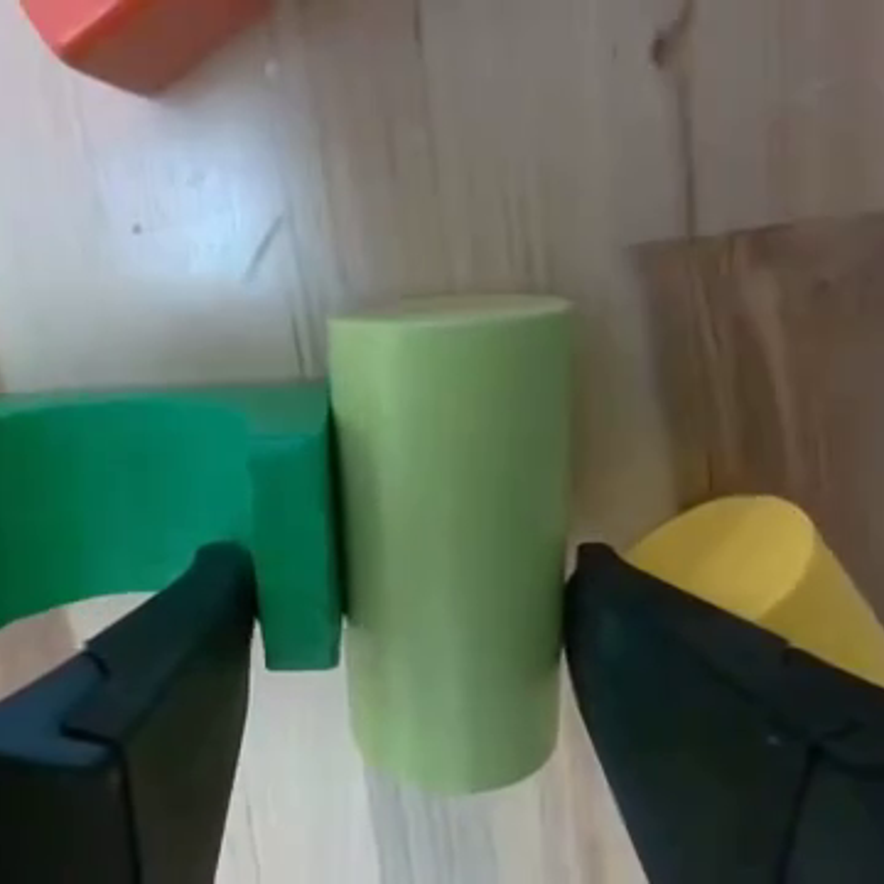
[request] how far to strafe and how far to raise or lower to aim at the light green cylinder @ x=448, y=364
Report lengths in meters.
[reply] right by 0.002, up by 0.036
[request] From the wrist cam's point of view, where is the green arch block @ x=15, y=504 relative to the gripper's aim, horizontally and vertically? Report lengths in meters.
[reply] left by 0.050, up by 0.014
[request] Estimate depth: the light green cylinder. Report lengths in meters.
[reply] 0.082
